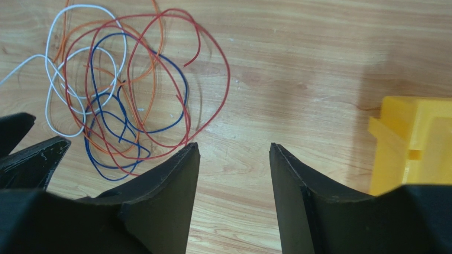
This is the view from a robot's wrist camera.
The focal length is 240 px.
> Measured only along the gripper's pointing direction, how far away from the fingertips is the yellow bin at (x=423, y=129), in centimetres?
It's 0.7 cm.
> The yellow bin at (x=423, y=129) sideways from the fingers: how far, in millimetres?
My estimate is 116 mm right.
